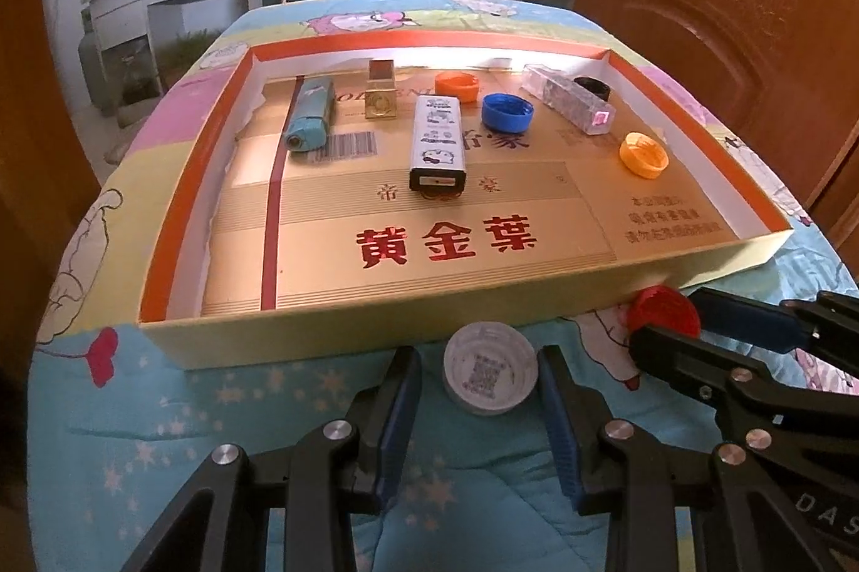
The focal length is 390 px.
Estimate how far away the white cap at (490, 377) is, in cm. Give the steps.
Physical size ≈ 3.1 cm
Edges: (490, 321), (490, 415)
Size in pixels = 415 − 321 = 94 px
Depth = focal length × physical size / size in pixels = 390 × 3.1 / 94 = 12.9 cm
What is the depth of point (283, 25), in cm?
34.0
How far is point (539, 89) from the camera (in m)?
0.253
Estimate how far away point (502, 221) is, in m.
0.171
